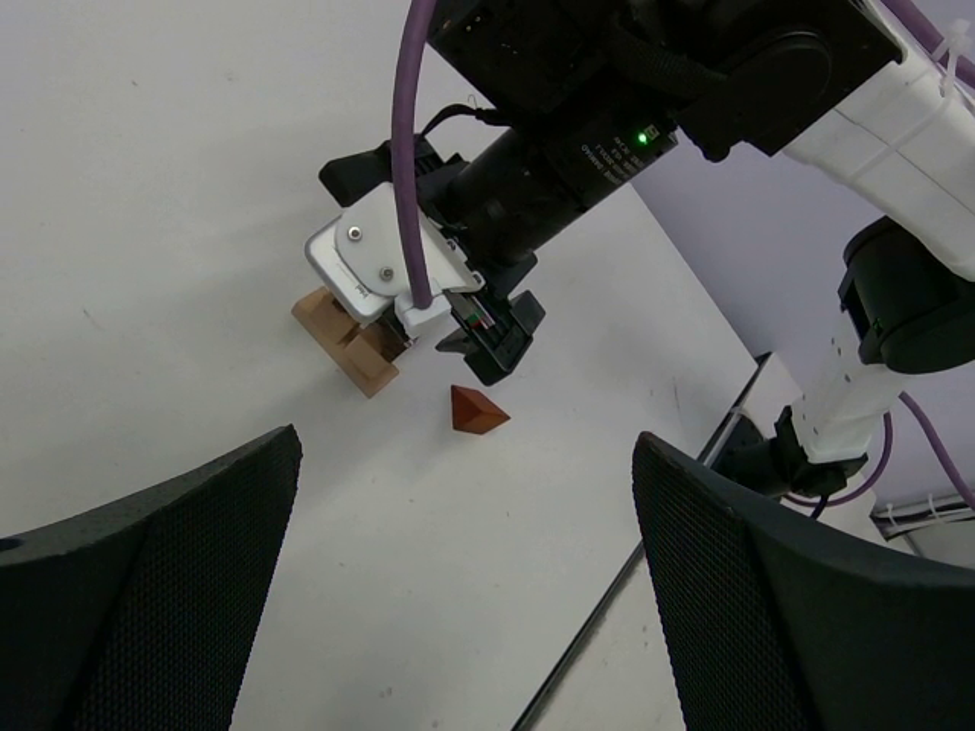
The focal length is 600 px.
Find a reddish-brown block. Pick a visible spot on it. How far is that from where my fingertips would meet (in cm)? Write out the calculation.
Where the fingertips would meet: at (461, 440), depth ≈ 14.9 cm
Reddish-brown block: at (479, 414), depth ≈ 48.3 cm
Ahead = object depth - fingertip depth = 48.3 - 14.9 = 33.4 cm
Right of the fingertips ≈ 0.1 cm
Down from the fingertips ≈ 1.9 cm
Straight-line distance = sqrt(ahead^2 + right^2 + down^2) = sqrt(33.4^2 + 0.1^2 + 1.9^2) = 33.5 cm
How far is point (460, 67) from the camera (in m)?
0.236
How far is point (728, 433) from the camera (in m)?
0.730
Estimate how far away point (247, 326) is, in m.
0.424
